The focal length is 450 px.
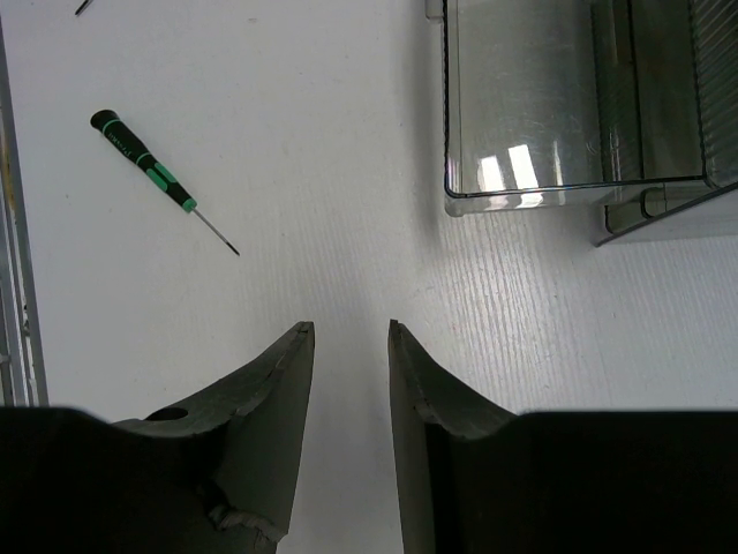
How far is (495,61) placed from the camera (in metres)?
0.30

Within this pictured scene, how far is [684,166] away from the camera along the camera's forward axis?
0.21m

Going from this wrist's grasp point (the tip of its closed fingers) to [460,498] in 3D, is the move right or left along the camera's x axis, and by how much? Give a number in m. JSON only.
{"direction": "right", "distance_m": 0.017}

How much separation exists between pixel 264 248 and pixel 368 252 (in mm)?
73

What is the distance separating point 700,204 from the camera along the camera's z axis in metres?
0.18

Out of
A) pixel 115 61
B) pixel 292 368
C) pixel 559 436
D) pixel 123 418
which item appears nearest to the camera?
pixel 559 436

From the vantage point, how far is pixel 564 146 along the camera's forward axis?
295 millimetres

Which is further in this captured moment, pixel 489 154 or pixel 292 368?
pixel 489 154

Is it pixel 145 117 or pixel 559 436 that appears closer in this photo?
pixel 559 436

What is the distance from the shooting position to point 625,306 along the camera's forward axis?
0.28 metres

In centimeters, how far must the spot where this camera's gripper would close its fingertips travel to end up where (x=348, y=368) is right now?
15.9

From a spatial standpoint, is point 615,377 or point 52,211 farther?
point 52,211

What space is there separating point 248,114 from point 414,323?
191mm

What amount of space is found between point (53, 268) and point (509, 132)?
34.6 cm

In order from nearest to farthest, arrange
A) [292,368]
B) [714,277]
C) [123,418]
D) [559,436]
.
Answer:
[559,436]
[292,368]
[714,277]
[123,418]

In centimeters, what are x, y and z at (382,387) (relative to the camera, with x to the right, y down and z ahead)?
(0.8, 6.8, 29.9)

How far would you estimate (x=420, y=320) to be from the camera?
11.78 inches

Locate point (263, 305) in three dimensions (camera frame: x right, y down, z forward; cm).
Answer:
(-7.4, 1.5, 31.4)

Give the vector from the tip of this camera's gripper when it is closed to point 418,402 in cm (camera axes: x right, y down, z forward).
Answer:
(1.5, 0.5, -6.7)

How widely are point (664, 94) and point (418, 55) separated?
160 mm

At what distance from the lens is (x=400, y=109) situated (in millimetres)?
312

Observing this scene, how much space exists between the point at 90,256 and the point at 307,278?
16.8cm

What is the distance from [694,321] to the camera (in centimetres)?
27.7

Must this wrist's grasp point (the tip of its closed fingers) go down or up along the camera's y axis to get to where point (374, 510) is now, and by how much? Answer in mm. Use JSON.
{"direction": "down", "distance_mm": 132}

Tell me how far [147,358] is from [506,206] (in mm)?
265

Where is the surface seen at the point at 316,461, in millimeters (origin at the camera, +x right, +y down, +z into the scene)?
(-35, 118, 301)

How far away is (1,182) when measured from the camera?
348mm
